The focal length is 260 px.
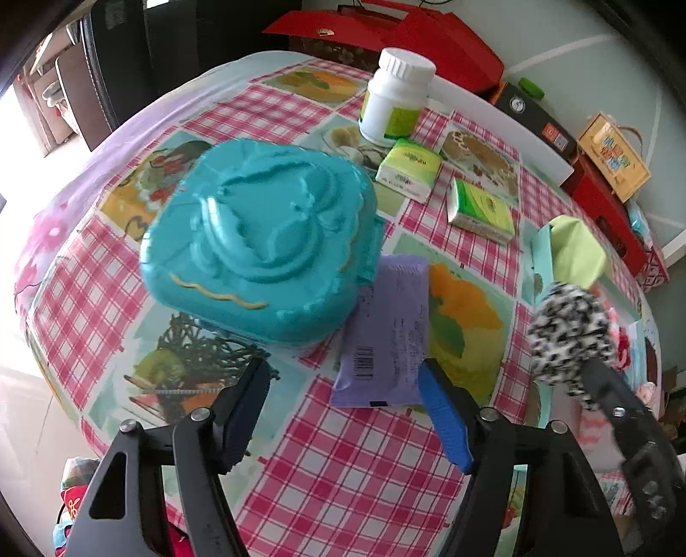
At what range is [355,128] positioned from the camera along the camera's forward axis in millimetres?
247

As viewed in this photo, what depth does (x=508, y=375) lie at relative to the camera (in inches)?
6.47

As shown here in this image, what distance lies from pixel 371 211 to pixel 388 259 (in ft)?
0.24

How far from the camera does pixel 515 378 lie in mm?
164

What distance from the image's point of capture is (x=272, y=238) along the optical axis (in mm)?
75

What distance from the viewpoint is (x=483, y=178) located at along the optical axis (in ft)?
0.83

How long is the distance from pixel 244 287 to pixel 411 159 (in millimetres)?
197

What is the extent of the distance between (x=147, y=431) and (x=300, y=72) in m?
0.44

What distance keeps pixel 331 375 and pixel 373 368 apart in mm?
26

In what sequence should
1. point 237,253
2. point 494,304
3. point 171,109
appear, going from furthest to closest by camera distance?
point 171,109 > point 494,304 > point 237,253

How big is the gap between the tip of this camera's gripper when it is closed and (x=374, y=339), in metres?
0.03

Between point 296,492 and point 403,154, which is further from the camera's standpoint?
point 403,154

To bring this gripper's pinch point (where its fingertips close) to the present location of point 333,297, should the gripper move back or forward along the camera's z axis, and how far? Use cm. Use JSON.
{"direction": "back", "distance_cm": 5.4}

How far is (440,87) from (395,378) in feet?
1.55

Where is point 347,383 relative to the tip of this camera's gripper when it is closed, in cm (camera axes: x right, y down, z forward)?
(0.3, 1.4, 0.9)

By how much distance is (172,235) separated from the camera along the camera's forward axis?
0.07m

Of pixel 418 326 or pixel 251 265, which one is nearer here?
pixel 251 265

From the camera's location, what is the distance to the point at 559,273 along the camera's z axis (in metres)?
0.19

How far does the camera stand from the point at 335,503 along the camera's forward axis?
115 millimetres

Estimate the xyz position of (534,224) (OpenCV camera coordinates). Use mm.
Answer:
(226, -83, 241)

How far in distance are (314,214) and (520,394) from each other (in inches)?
7.75

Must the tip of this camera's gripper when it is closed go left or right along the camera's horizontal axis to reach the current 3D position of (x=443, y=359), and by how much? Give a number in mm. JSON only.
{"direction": "right", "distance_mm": 67}

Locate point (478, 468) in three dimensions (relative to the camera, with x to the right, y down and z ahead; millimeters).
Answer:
(37, 47, 52)

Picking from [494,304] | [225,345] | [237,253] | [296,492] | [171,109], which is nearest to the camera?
[237,253]

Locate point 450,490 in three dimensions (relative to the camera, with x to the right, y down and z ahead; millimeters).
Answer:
(71, 128, 126)

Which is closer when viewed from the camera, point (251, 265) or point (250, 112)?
point (251, 265)

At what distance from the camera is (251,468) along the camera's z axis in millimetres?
117
